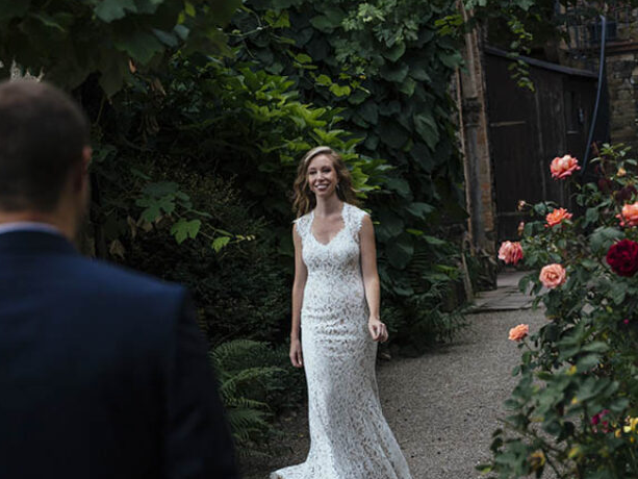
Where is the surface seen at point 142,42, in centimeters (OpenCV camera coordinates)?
(-45, -50, 290)

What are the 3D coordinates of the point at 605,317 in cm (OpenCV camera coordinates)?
(97, 26, 382)

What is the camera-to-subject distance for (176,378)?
5.48ft

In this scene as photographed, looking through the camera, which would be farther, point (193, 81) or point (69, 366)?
point (193, 81)

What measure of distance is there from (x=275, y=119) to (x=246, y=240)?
1.09 metres

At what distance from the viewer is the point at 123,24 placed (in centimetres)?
290

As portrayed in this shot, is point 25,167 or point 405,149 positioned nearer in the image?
point 25,167

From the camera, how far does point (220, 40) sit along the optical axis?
3.21m

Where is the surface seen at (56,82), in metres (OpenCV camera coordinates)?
(-0.71, -0.42, 3.07)

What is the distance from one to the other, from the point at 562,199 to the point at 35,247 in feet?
68.6

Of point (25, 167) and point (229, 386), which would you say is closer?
point (25, 167)

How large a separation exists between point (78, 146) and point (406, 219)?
8890 millimetres

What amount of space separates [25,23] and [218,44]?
56cm

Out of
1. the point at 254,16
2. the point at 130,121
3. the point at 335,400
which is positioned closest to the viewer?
the point at 335,400

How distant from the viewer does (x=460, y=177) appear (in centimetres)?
1139

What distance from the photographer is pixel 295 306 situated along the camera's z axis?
657 centimetres

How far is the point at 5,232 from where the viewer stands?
5.66ft

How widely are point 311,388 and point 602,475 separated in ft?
10.5

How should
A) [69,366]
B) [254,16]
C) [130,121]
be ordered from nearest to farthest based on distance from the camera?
1. [69,366]
2. [130,121]
3. [254,16]

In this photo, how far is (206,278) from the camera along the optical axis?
808 cm

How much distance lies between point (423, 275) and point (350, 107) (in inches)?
66.9

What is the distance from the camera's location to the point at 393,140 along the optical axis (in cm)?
1042

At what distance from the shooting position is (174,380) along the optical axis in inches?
65.7
